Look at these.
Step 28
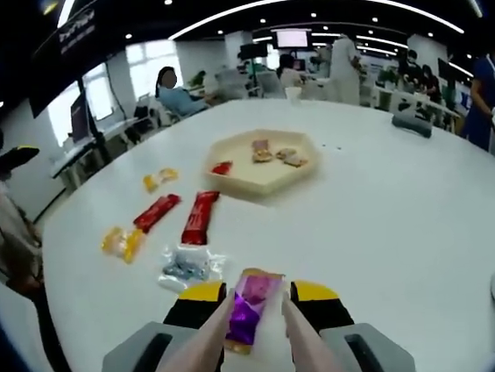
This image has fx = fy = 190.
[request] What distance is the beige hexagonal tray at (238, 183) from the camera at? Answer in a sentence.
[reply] The depth of the beige hexagonal tray at (238, 183) is 26.6 cm.
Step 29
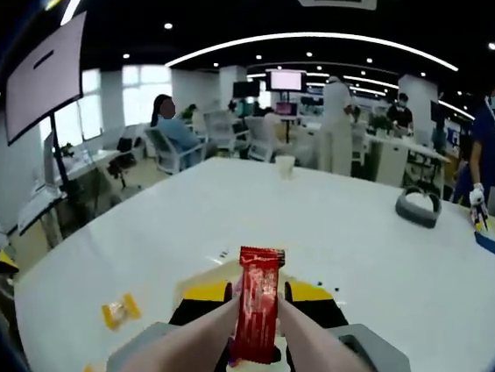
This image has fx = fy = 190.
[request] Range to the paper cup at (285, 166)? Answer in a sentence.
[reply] The image puts the paper cup at (285, 166) at a depth of 69.2 cm.
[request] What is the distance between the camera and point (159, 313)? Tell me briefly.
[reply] The image puts point (159, 313) at a depth of 22.8 cm.
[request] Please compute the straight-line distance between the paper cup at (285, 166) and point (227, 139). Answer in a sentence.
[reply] Between the paper cup at (285, 166) and point (227, 139), the distance is 177.7 cm.
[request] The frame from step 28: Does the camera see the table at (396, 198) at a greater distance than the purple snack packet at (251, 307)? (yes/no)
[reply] Yes
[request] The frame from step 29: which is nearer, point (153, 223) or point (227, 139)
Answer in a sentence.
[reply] The nearer to the camera, of point (153, 223) and point (227, 139), is point (153, 223).
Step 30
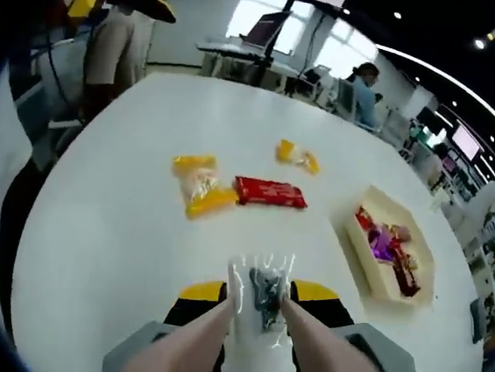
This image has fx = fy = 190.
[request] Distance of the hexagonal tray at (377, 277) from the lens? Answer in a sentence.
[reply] Relative to the camera, the hexagonal tray at (377, 277) sits at a depth of 13.9 cm.
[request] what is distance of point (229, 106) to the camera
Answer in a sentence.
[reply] Seen from the camera, point (229, 106) lies at a depth of 38.0 cm.
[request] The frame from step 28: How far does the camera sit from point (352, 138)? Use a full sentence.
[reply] The distance from the camera to point (352, 138) comes out to 40.8 cm.
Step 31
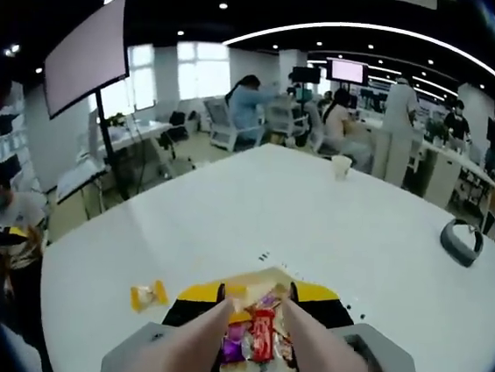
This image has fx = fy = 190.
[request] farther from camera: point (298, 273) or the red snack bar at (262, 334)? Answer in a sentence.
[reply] Comparing how far point (298, 273) and the red snack bar at (262, 334) are from the camera, the farther is point (298, 273).
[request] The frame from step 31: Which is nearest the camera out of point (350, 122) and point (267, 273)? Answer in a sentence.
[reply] Of point (350, 122) and point (267, 273), the shallower in depth is point (267, 273).
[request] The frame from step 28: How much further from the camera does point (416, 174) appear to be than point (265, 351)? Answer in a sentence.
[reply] The depth gap between point (265, 351) and the farther point (416, 174) is 15.0 cm.
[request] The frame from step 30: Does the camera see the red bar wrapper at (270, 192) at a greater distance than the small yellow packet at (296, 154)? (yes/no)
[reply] No
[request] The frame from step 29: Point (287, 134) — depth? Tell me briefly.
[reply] Looking through the camera, point (287, 134) is about 238.8 cm away.
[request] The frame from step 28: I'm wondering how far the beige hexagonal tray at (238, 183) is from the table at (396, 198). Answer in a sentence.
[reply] A straight line from the table at (396, 198) to the beige hexagonal tray at (238, 183) would be 24.6 cm long.
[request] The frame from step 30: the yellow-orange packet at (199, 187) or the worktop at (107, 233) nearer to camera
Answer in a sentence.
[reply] Of the worktop at (107, 233) and the yellow-orange packet at (199, 187), the one nearer the lens is the worktop.
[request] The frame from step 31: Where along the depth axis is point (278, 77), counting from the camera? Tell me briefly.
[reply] Point (278, 77) has a depth from the camera of 596.8 cm.
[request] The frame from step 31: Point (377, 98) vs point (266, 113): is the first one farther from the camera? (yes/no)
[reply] Yes
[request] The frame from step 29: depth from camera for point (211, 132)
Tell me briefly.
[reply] The image puts point (211, 132) at a depth of 241.8 cm.
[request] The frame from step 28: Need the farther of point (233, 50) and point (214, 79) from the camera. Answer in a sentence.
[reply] Between point (233, 50) and point (214, 79), the more distant from the lens is point (233, 50).
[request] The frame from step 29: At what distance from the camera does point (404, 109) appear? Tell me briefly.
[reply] From the lens, point (404, 109) is about 237.8 cm away.
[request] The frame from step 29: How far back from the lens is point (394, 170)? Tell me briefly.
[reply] The distance from the camera to point (394, 170) is 188.7 cm.
